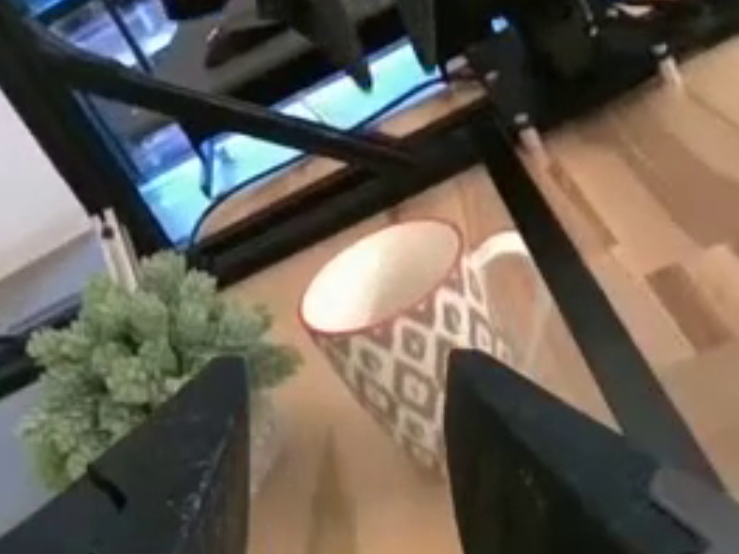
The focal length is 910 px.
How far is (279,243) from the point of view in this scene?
0.744 m

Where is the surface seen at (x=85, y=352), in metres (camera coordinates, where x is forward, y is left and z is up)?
(0.451, 0.144, -0.038)

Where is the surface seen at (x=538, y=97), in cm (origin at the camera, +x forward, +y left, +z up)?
(70.9, -12.6, 13.8)

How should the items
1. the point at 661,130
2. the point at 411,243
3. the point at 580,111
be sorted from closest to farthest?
the point at 411,243 → the point at 661,130 → the point at 580,111

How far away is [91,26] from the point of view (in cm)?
345.8

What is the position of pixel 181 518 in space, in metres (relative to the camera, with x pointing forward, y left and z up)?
(0.065, 0.014, -0.017)

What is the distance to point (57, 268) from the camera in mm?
3322

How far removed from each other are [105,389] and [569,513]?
15.73 inches

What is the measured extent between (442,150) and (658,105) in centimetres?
15.9

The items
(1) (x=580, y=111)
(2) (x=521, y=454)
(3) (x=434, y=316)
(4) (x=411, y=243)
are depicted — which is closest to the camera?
(2) (x=521, y=454)

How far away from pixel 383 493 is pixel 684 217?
234mm

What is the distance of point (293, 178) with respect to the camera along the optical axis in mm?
823

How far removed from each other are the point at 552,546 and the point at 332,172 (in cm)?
72.4

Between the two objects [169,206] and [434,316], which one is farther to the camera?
[169,206]

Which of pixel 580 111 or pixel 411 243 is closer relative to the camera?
pixel 411 243

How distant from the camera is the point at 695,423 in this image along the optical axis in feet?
1.183

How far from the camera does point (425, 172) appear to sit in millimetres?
729

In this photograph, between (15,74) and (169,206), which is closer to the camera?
(15,74)

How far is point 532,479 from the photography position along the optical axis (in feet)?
0.263

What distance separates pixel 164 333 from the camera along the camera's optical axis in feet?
1.490

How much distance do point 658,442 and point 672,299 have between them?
0.334m

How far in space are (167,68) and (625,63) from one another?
694 millimetres

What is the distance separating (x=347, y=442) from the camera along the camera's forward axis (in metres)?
0.517
